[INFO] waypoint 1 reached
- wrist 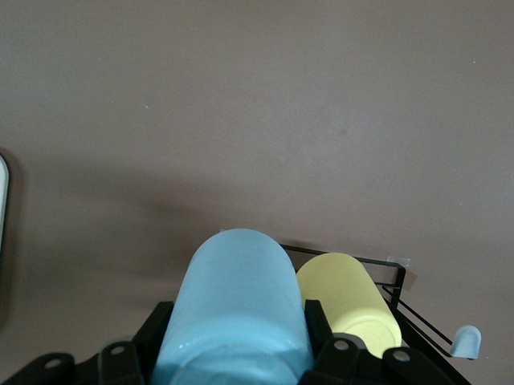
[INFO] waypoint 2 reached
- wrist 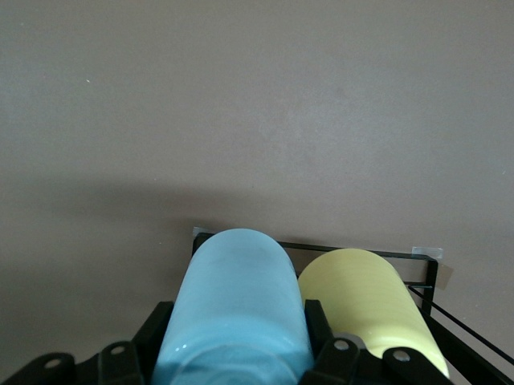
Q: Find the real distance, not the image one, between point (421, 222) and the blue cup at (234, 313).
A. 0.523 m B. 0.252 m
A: B
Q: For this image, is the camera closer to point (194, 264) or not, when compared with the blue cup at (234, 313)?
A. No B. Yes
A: A
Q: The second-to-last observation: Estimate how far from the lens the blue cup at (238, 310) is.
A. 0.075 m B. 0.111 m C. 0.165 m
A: B
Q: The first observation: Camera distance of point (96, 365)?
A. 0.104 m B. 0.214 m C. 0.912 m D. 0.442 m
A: A
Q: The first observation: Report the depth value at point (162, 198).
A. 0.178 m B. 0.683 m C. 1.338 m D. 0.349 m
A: D
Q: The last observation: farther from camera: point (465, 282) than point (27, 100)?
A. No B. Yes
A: B
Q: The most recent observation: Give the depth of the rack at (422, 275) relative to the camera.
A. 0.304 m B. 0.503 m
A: A
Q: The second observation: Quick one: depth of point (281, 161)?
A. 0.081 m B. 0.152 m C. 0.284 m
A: C
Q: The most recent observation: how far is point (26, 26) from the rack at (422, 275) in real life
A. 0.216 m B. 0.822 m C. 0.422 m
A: C
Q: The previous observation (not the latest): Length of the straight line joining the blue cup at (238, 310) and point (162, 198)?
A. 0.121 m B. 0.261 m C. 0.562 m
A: B
